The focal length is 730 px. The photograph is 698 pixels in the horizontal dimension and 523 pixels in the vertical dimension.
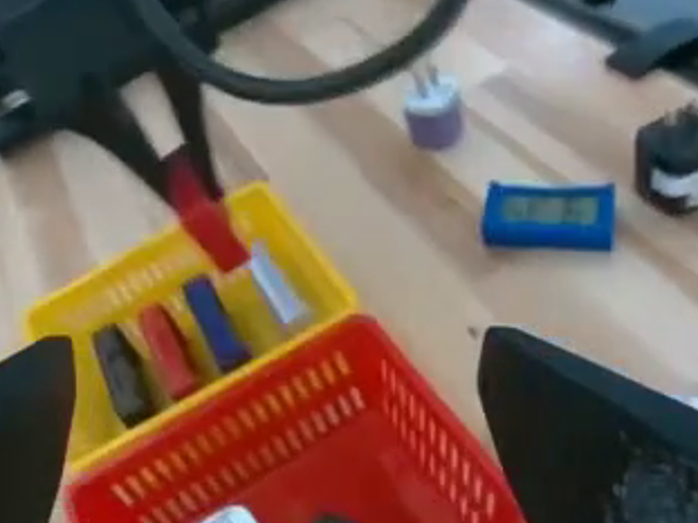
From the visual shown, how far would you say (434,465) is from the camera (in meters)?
0.318

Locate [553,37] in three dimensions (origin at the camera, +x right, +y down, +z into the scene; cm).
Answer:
(13.6, -15.3, 51.9)

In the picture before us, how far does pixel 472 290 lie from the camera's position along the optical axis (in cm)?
39.5

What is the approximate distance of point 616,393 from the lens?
0.290ft

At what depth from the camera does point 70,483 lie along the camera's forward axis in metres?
0.295

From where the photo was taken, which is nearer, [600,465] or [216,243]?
[600,465]

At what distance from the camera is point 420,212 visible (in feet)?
1.443

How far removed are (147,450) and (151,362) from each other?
0.326 ft

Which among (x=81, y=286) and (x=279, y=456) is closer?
(x=279, y=456)

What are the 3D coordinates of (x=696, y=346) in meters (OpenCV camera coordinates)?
(0.149, 0.037, 0.349)

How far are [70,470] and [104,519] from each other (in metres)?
0.025

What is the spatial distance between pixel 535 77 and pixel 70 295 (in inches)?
12.83

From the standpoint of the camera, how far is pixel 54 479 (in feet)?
0.297

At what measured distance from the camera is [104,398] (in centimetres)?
38.2

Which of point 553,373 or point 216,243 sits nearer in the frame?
point 553,373

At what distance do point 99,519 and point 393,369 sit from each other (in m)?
0.140

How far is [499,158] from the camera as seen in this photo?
0.455 m

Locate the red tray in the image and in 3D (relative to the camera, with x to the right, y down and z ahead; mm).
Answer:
[396, 427], at (20, 75, 342)
